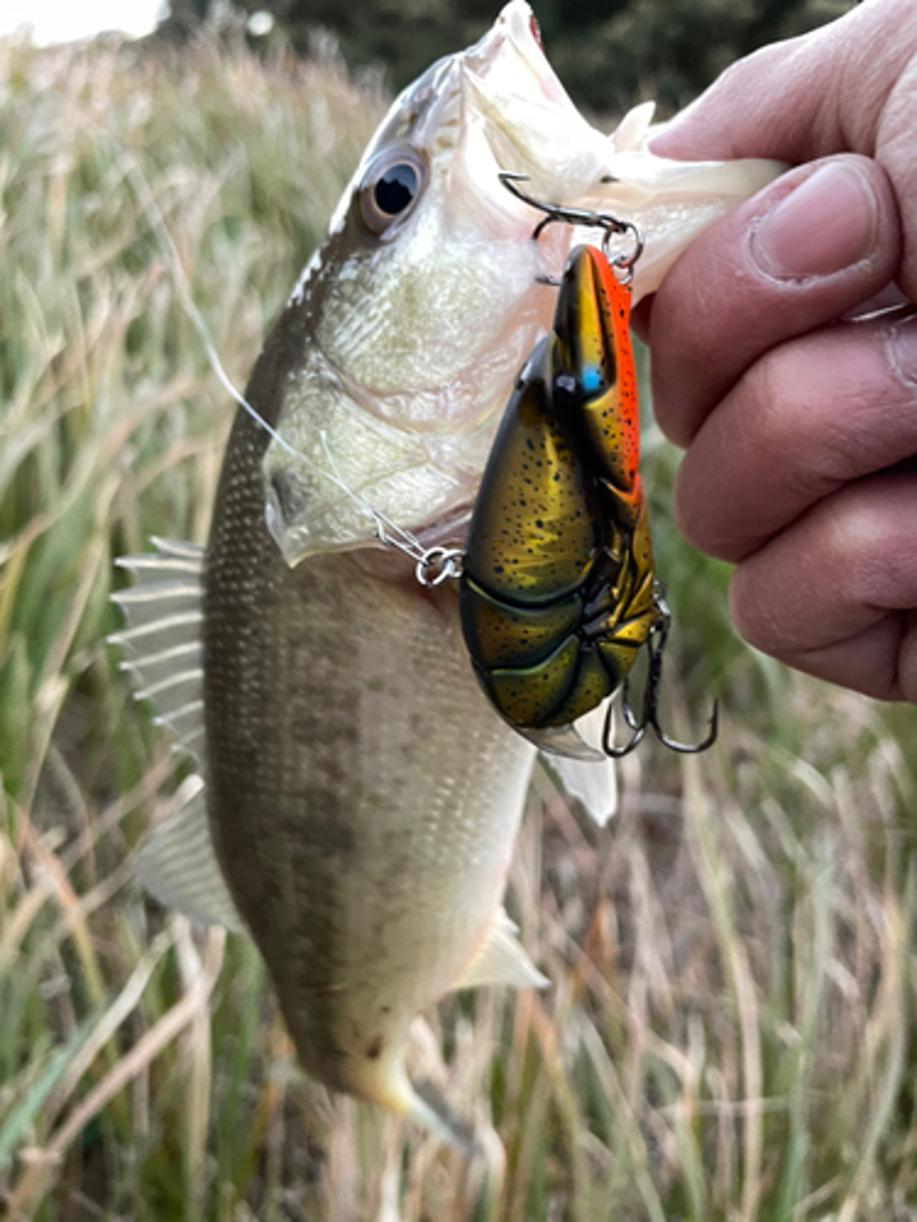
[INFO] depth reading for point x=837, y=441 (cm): 20
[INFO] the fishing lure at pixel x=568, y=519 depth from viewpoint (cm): 16
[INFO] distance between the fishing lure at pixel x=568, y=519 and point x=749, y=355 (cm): 7
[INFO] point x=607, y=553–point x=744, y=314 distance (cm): 6
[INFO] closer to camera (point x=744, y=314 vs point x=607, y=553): point x=607, y=553
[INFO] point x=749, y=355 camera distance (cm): 20
